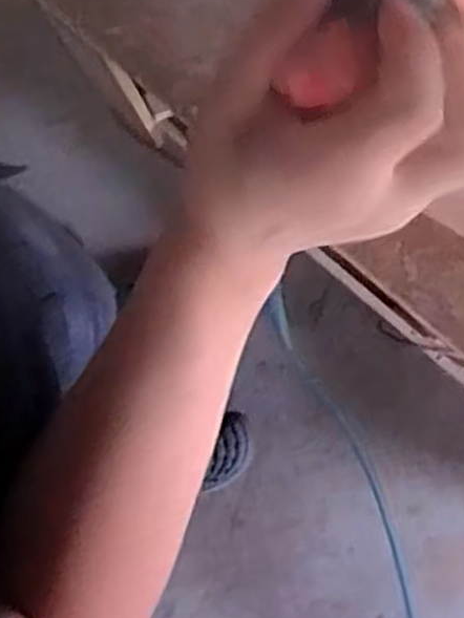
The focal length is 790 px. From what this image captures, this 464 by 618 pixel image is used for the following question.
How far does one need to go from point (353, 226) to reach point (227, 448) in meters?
1.103

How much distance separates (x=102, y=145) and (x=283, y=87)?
1.220 m

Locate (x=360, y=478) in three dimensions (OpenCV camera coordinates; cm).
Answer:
(22.4, 28.9, 140.0)

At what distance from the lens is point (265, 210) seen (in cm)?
32.4

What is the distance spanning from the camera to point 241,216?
330 millimetres

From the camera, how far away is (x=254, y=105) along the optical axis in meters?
0.308

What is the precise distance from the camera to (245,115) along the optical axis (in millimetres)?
311

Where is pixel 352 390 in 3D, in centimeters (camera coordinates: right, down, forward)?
(22.1, 14.6, 146.4)

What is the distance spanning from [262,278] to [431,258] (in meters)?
0.416

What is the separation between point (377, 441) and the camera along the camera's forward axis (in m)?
1.435

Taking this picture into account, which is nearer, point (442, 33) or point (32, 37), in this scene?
point (442, 33)

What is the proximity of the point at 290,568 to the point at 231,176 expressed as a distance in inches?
45.52

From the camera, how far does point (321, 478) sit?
4.671 feet

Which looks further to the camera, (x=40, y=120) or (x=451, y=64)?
(x=40, y=120)

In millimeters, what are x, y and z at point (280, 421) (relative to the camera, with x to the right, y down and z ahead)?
(92, 202, 1488)

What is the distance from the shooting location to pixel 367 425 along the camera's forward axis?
1.446 metres

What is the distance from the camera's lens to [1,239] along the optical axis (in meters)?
0.467

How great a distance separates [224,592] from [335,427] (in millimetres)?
329

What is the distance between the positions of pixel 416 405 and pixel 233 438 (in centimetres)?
32.9

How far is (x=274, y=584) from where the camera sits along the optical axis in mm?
1368

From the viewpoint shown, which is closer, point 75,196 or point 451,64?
point 451,64
